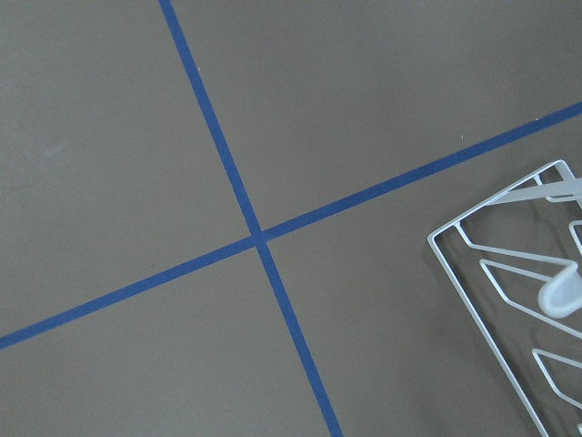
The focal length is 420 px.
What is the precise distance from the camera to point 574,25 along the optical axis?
14.69 inches

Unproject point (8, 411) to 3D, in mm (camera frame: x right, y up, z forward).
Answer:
(-258, -175, 383)

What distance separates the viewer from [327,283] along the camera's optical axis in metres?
0.377

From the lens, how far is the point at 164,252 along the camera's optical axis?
1.252 feet

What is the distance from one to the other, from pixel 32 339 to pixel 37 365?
0.080 feet

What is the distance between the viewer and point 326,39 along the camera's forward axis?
0.379 meters

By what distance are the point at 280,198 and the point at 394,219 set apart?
103 mm

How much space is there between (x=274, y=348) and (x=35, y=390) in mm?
222

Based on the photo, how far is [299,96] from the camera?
0.380m

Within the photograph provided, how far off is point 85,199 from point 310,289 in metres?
0.220

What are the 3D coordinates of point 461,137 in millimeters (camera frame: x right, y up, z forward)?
(152, 73, 375)

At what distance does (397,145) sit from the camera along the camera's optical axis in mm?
377

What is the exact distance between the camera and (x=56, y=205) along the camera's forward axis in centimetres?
38.5

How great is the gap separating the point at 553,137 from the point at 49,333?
0.485m

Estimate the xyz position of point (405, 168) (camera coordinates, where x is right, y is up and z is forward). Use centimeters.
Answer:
(10.2, 4.6, 37.6)

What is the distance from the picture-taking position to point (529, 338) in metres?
0.370

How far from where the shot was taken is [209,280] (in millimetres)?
380

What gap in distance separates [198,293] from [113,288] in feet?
0.256
